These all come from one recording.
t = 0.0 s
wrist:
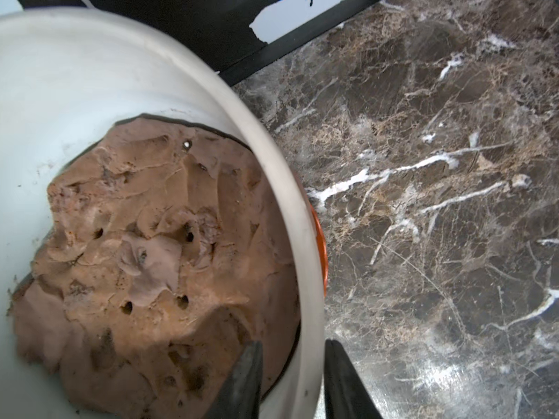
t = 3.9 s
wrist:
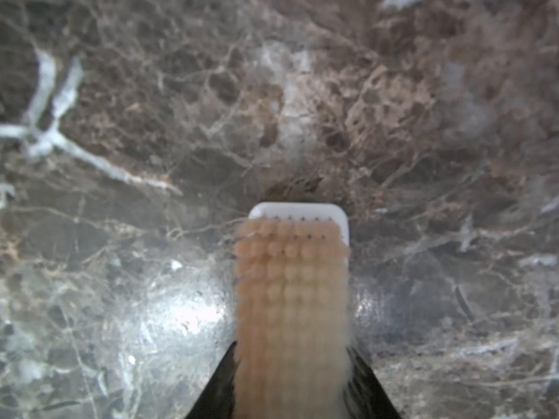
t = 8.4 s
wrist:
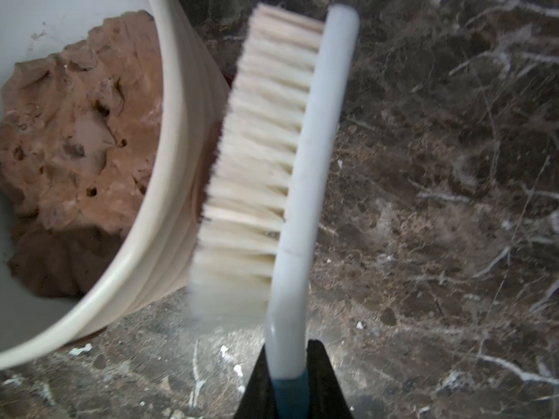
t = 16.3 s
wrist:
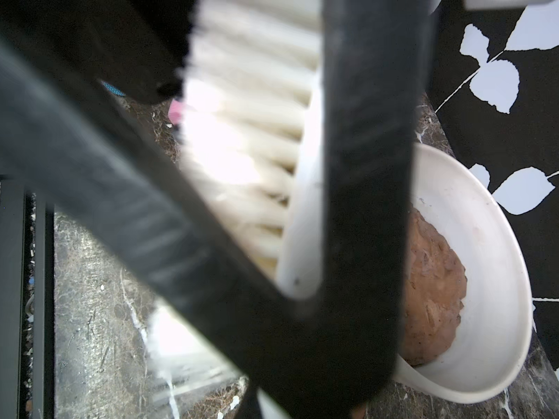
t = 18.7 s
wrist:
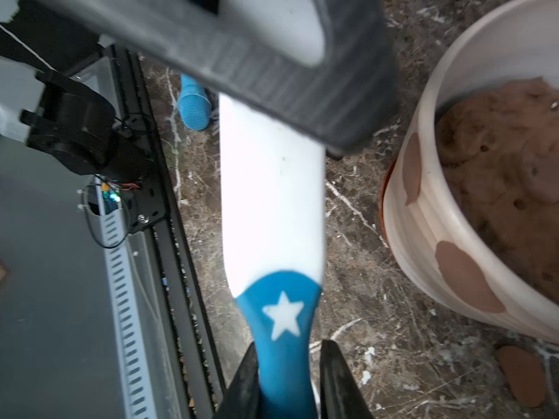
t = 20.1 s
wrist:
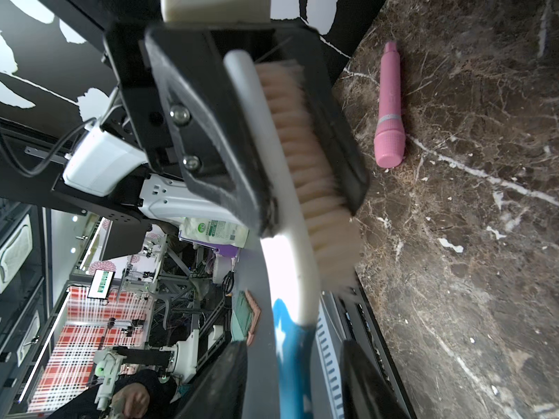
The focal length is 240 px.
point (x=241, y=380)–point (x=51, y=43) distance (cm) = 65.4
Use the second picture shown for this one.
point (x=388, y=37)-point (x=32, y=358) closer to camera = point (x=388, y=37)
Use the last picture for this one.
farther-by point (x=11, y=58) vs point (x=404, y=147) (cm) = 10.7
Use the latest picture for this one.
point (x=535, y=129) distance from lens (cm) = 23.2
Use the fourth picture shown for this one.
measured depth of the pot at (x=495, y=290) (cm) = 22.4
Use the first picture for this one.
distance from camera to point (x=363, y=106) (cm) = 24.1
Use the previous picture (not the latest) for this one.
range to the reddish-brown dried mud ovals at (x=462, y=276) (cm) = 12.7
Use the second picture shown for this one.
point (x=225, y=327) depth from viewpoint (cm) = 9.5
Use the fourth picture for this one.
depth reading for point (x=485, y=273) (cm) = 23.7
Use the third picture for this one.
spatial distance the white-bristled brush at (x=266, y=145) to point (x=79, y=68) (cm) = 18.4
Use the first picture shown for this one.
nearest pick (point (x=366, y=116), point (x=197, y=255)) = point (x=197, y=255)
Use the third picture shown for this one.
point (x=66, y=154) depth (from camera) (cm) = 16.8
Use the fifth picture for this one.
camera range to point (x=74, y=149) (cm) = 28.9
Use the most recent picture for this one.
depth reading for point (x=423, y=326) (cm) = 27.3
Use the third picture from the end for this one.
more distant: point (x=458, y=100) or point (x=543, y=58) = point (x=458, y=100)
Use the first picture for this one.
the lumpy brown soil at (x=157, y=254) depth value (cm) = 14.4
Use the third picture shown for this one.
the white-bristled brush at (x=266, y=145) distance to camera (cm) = 7.1
